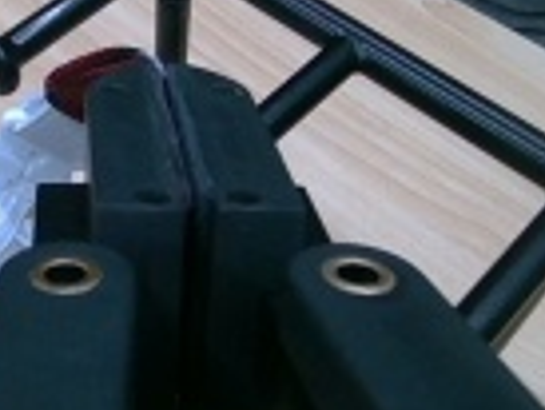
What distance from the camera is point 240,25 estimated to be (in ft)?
1.420

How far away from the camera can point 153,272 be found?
0.268ft

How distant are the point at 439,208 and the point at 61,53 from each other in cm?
18.4

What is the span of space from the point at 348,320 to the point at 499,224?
32.5 centimetres

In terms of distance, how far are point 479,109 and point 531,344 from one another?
0.722 ft

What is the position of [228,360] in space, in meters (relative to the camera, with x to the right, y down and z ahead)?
(-0.005, 0.015, 0.086)

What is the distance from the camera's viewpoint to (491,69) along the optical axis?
440 millimetres

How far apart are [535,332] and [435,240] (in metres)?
0.049

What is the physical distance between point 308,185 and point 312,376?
31.1 cm

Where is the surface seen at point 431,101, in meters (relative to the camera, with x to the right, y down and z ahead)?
(0.026, -0.018, 0.155)

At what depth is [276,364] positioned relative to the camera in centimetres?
8.3

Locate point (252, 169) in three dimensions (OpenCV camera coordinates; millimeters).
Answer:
(-2, -4, 88)

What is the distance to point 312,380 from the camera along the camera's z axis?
0.071 meters

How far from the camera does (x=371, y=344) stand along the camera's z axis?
0.224 ft

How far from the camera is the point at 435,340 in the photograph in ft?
0.228

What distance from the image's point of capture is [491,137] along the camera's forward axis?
15.3cm

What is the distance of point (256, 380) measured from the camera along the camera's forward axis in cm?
8.6
